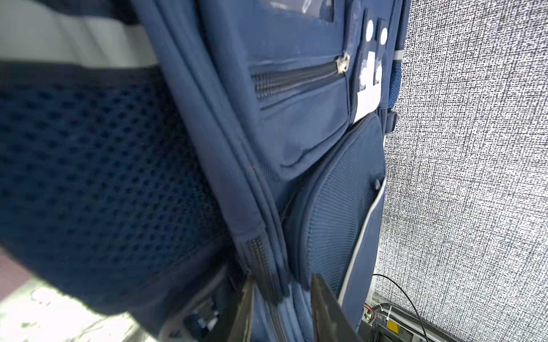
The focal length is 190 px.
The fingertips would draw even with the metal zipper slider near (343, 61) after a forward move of 7.0 centimeters.
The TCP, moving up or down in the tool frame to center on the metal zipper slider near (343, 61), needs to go 9.2 centimeters up.
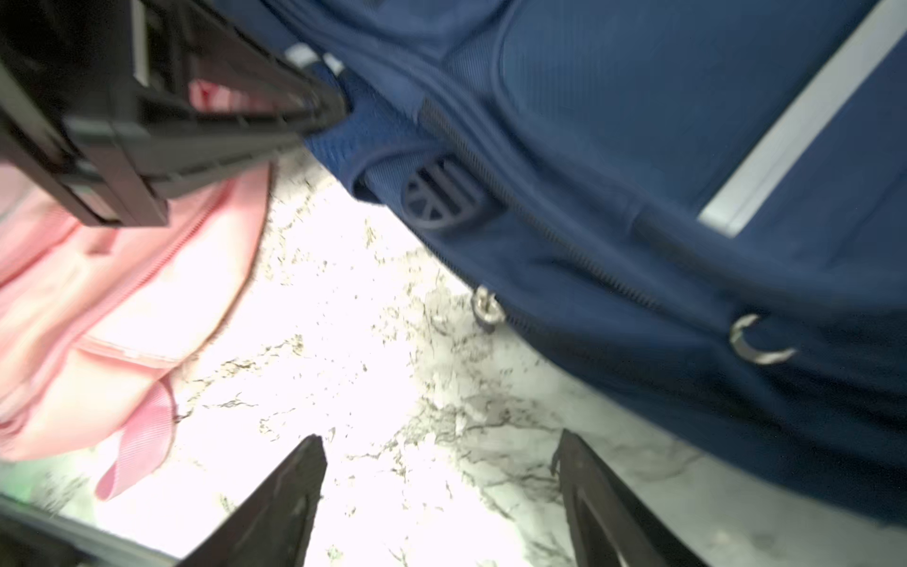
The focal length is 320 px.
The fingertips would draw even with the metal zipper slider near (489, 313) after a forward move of 5.5 centimeters.
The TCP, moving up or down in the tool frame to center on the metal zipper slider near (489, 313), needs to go 1.3 centimeters up.
